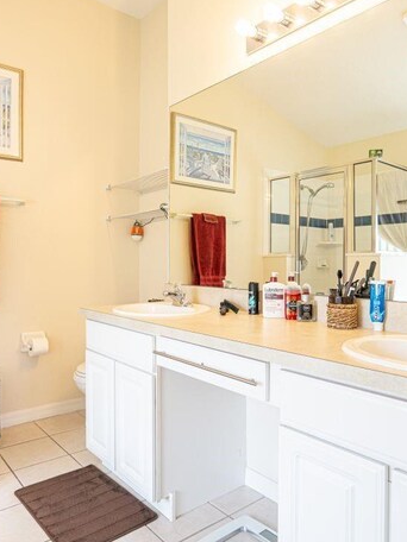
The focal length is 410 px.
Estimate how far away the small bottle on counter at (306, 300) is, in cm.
170.1
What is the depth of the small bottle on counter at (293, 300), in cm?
174.3
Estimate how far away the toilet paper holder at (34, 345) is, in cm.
263.9
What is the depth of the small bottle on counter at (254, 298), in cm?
193.5
